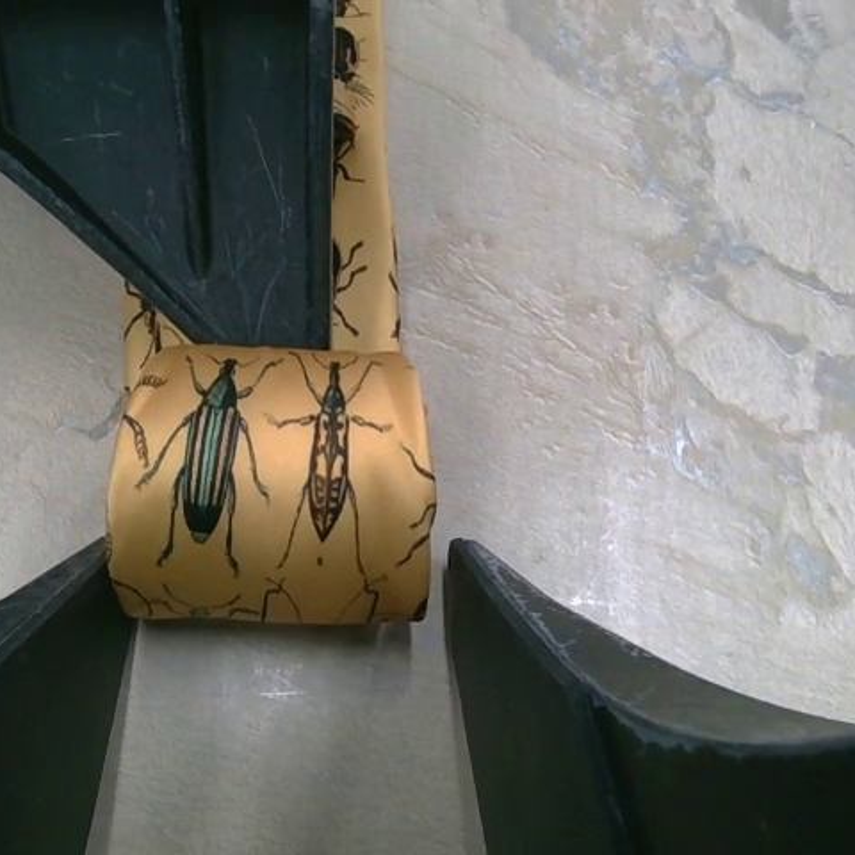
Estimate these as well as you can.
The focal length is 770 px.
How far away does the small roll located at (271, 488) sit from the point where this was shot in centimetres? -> 11.8 centimetres from the camera.
